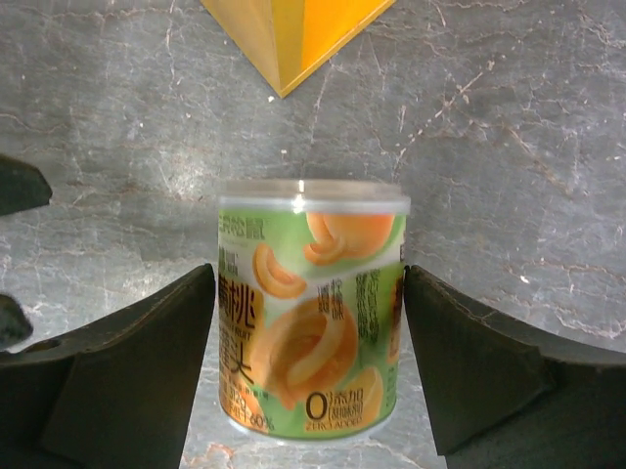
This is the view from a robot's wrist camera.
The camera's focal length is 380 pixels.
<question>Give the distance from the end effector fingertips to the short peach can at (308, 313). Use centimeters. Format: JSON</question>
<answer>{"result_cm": 3.1}</answer>
